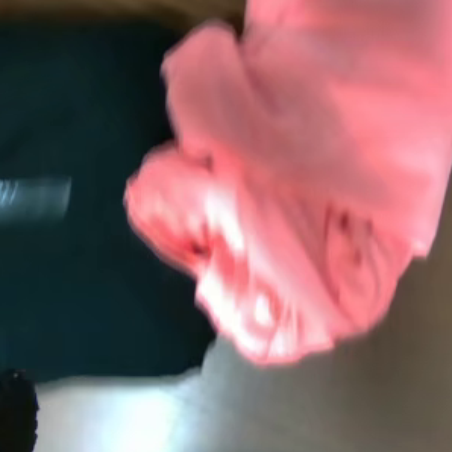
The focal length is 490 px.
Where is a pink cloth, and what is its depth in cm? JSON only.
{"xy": [288, 200], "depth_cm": 21.6}
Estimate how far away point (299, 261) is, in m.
0.218
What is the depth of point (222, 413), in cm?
26.8
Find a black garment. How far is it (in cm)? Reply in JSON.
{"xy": [32, 100], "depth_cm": 21.2}
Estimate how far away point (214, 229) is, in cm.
22.3
